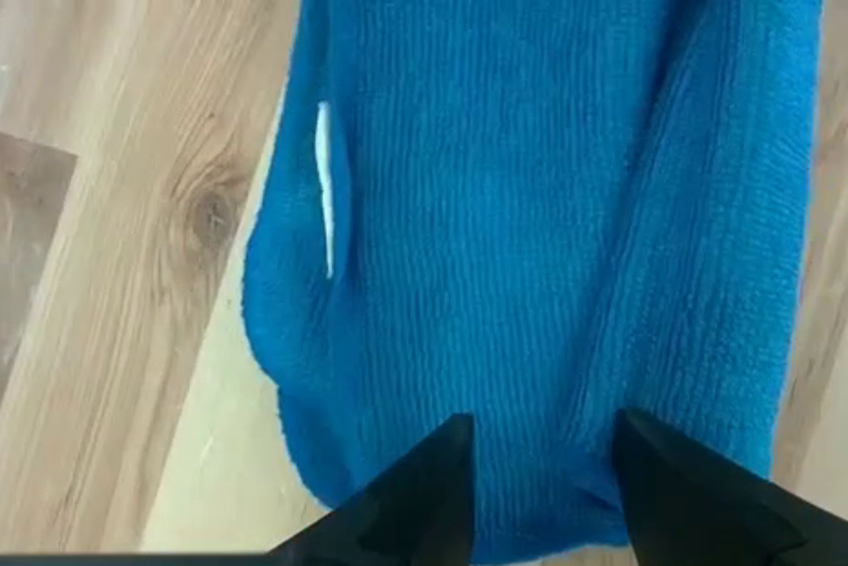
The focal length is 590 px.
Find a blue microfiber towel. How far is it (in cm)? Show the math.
Pixel: (524, 271)
Edge pixels: (245, 282), (796, 282)
Apparent size = 796 - 245 = 551 px
True size ~ 11.0 cm
Depth = focal length * true size / apparent size = 590 * 11.0 / 551 = 11.8 cm
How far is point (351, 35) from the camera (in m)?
0.122
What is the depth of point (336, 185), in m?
0.122
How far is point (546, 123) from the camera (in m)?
0.121
